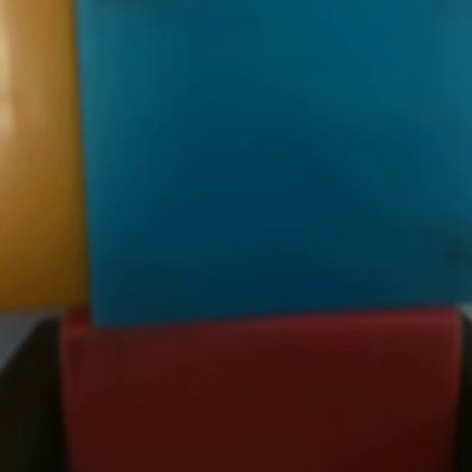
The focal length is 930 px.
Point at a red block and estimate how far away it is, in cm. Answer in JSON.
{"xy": [313, 403], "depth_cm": 10.1}
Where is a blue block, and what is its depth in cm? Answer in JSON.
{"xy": [291, 65], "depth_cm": 9.0}
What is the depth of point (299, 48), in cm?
8.9
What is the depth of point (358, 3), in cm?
8.9
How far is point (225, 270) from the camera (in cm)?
9.9
